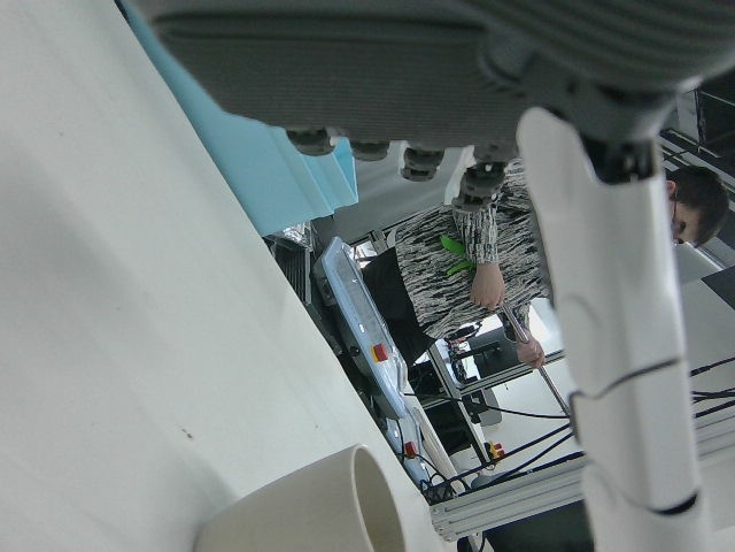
the surface at (103, 370) z distance from camera - 29 cm
viewer distance to the surface at (354, 484) - 28 cm
closer to viewer the surface at (608, 209) vs the surface at (195, 413) - The surface at (608, 209)
